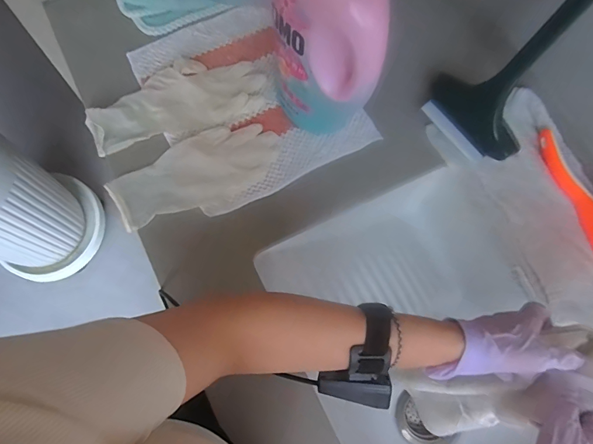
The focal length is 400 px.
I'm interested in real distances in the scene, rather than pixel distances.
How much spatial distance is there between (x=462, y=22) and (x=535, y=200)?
27.7 centimetres

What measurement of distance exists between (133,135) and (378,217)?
1.278ft

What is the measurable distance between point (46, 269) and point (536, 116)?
1.314m

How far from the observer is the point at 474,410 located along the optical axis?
520 millimetres

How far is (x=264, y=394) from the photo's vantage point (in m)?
0.482

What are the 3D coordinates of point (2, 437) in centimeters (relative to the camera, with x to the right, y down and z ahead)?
(-10.6, 7.8, 13.0)

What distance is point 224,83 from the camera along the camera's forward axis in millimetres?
591

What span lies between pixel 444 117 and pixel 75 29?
757 millimetres

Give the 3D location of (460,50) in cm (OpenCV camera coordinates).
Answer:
(23.2, -24.5, 62.7)

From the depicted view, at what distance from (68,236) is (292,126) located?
3.100 feet

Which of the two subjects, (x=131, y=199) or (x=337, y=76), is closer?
(x=337, y=76)

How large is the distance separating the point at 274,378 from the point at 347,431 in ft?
1.458

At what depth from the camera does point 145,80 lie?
588 millimetres

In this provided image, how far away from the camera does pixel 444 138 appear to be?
0.590 meters

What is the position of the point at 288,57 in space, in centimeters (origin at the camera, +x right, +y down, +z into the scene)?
(-1.4, -19.2, 49.4)

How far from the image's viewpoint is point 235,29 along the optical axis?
628 mm

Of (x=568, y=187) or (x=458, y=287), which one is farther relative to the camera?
(x=458, y=287)

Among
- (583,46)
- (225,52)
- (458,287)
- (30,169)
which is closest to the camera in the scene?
(583,46)

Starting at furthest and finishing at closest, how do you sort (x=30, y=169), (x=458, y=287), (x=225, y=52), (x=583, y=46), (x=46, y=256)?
(x=46, y=256) → (x=30, y=169) → (x=458, y=287) → (x=225, y=52) → (x=583, y=46)

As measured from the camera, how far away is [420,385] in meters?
0.554

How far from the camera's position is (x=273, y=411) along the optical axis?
1.570 feet

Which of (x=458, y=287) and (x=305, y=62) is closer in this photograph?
(x=305, y=62)

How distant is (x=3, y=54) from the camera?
1.652m
